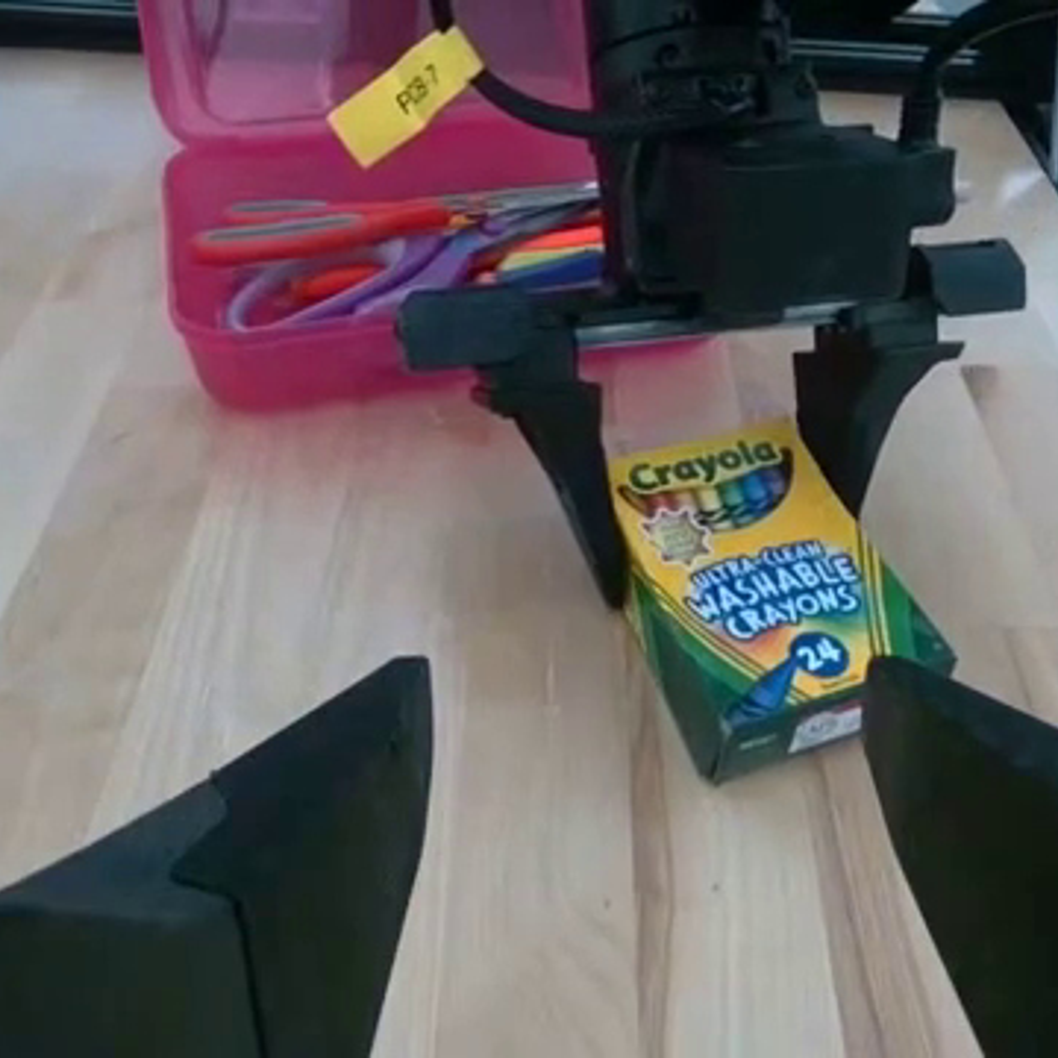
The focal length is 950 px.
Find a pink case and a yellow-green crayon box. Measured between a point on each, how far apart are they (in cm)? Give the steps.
Pink case: at (257, 60), depth ≈ 42.5 cm
Yellow-green crayon box: at (768, 601), depth ≈ 26.9 cm
Difference across the image ≈ 30.5 cm
Depth difference = 42.5 - 26.9 = 15.6 cm
Total distance = √(difference across the image² + depth difference²) = √(30.5² + 15.6²) = 34.3 cm
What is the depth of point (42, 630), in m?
0.279
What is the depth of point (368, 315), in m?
0.329
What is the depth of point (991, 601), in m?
0.304
